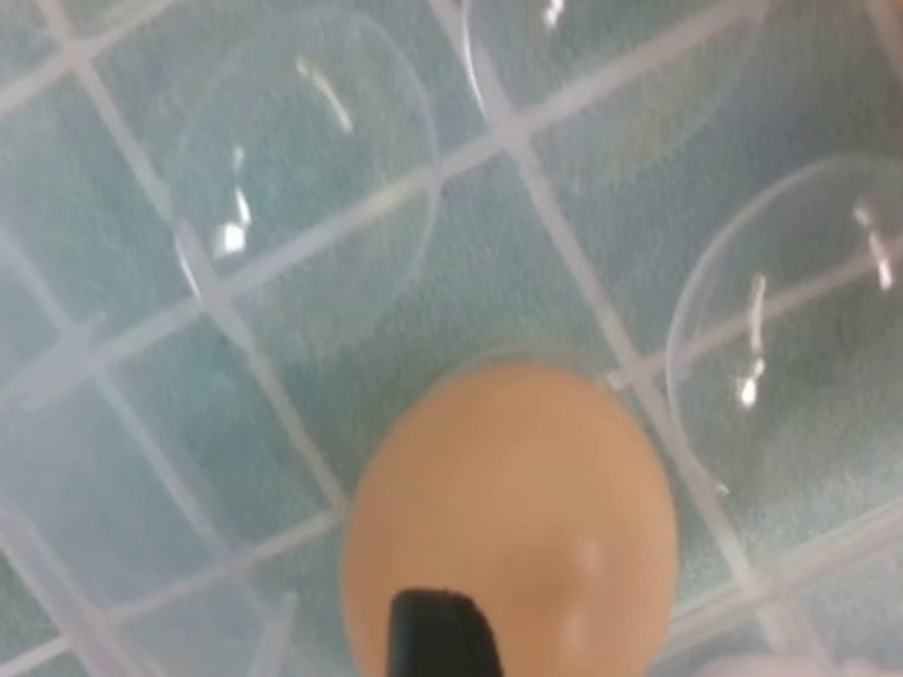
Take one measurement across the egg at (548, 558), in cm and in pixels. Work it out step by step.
Real size ≈ 4.1 cm
Edge pixels: (359, 491), (672, 602)
Apparent size = √((672 - 359)² + (602 - 491)²) = 332 px
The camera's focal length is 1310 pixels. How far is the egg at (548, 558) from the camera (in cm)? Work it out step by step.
Distance = focal length · real size / apparent size = 1310 · 4.1 / 332 = 16.2 cm
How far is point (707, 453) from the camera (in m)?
0.188
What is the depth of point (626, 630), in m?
0.161
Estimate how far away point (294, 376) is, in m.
0.192
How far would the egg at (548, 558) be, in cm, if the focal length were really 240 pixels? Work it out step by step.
Distance = focal length · real size / apparent size = 240 · 4.1 / 332 = 3.0 cm
